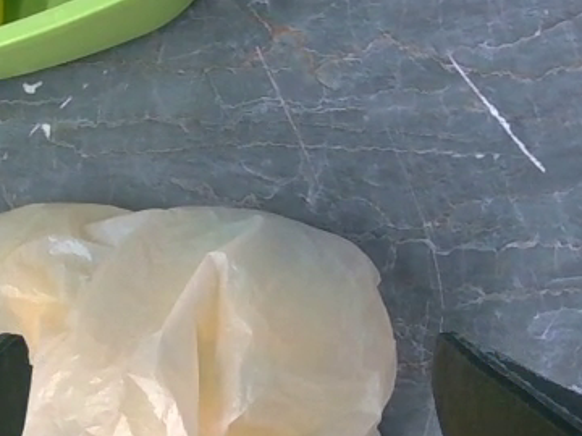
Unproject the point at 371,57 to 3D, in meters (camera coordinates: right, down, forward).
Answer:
(0.036, -0.074, 0.335)

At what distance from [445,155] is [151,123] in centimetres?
14.2

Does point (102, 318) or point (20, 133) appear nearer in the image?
point (102, 318)

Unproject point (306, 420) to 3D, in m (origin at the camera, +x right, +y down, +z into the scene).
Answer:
(0.005, 0.070, 0.238)

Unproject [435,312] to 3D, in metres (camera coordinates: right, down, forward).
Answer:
(0.063, 0.042, 0.313)

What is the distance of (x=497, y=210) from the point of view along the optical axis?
0.32 metres

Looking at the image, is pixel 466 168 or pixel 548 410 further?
pixel 466 168

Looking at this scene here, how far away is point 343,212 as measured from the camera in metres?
0.33

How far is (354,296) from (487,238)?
0.262 feet

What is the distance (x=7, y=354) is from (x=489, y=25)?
0.887ft

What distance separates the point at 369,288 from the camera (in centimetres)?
27.7

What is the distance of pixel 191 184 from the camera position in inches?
13.38

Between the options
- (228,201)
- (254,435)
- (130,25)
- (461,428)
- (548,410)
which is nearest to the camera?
(548,410)

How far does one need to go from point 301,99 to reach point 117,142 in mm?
95

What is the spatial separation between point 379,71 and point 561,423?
25.8 centimetres

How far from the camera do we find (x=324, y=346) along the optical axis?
0.812ft

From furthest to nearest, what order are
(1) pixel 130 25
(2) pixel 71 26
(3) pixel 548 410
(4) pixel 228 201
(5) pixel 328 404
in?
(4) pixel 228 201
(1) pixel 130 25
(2) pixel 71 26
(5) pixel 328 404
(3) pixel 548 410

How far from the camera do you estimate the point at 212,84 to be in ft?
1.13

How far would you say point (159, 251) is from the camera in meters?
0.26

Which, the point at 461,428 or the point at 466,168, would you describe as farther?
the point at 466,168

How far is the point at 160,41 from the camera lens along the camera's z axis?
35.4 cm

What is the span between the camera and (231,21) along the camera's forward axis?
13.74 inches

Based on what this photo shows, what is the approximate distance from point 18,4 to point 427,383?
0.28 m
